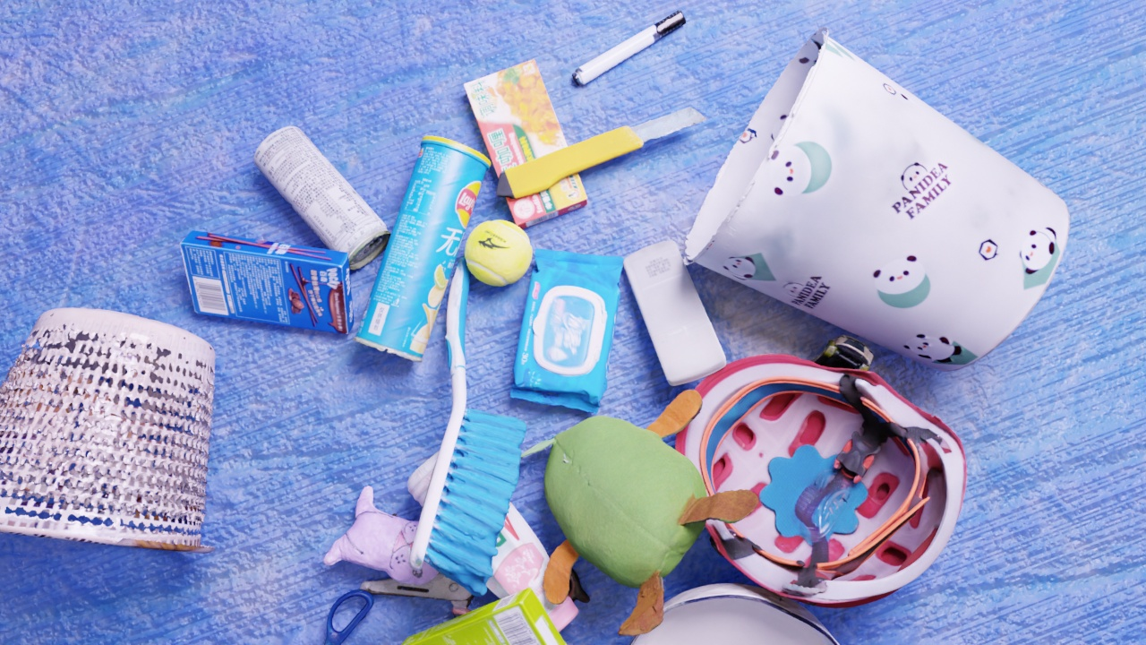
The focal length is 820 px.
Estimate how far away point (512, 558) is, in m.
0.739
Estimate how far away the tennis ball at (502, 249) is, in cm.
80.3
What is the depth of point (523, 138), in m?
0.817
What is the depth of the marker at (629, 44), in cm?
84.0
